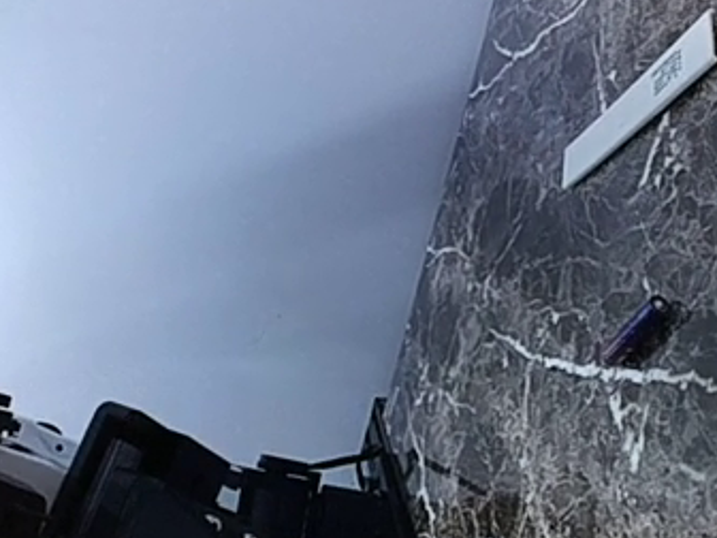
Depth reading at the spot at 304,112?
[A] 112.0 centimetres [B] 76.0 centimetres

B

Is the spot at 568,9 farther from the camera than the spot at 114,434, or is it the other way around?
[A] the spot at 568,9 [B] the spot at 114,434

A

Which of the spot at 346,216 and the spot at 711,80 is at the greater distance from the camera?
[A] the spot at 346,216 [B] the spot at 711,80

A

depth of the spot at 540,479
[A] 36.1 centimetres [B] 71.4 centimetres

A

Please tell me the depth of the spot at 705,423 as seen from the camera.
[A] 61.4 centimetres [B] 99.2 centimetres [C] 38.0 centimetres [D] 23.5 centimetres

D

